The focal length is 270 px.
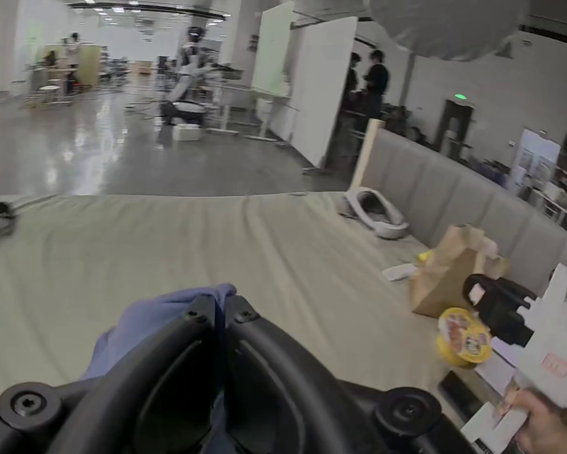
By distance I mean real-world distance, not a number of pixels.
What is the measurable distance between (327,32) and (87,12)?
6.03 meters

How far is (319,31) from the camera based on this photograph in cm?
285.3

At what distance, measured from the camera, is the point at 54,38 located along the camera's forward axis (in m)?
3.69

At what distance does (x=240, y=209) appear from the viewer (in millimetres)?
989

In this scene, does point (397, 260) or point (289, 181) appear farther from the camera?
point (289, 181)

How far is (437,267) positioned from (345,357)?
0.36 metres

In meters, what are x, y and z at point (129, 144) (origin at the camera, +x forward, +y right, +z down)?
(2.699, -1.797, -0.945)

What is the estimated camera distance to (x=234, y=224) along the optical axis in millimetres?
897

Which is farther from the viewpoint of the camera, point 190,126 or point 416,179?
point 190,126

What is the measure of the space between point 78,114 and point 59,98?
44.31 inches

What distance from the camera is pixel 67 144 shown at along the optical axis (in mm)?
2326

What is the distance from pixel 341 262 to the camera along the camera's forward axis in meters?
0.86

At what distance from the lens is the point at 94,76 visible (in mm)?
4425

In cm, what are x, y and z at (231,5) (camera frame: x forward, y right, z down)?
(447.4, -89.2, -481.6)

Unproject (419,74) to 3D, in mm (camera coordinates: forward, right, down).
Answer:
(6132, 3990, -3904)

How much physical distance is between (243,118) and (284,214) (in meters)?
4.42

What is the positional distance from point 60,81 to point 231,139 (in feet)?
13.02

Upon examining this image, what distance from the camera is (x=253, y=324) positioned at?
87mm

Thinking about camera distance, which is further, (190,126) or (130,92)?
(130,92)

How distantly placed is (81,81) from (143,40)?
6.215 feet

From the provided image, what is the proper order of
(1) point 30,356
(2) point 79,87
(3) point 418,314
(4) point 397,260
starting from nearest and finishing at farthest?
(1) point 30,356
(3) point 418,314
(4) point 397,260
(2) point 79,87

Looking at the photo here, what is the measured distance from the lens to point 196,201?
0.95 metres

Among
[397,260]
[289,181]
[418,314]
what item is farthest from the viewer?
[289,181]
